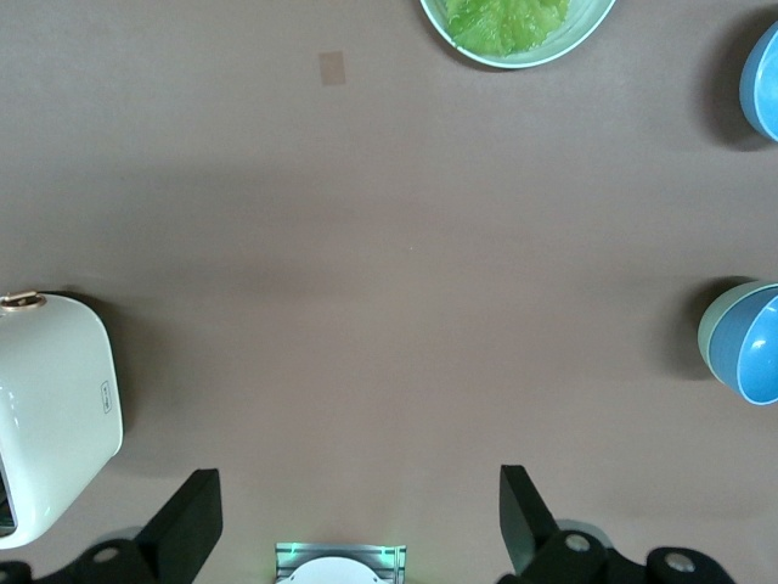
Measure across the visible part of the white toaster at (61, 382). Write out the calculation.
True size ≈ 24.1 cm
Edges: (61, 296), (61, 515)
Size in pixels = 515 - 296 = 219 px
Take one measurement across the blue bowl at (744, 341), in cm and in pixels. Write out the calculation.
True size ≈ 10.9 cm
Edges: (743, 298), (743, 398)
Size in pixels = 398 - 298 = 100 px
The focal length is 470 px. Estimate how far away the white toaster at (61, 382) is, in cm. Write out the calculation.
Distance = focal length × true size / size in pixels = 470 × 24.1 / 219 = 51.7 cm
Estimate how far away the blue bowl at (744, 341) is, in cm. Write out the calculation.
Distance = focal length × true size / size in pixels = 470 × 10.9 / 100 = 51.2 cm
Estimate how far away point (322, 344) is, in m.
0.569
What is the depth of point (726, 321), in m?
0.502
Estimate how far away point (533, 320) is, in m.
0.561
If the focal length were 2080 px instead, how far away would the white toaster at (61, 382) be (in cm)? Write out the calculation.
Distance = focal length × true size / size in pixels = 2080 × 24.1 / 219 = 228.9 cm
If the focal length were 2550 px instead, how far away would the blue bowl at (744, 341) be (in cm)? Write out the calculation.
Distance = focal length × true size / size in pixels = 2550 × 10.9 / 100 = 277.9 cm
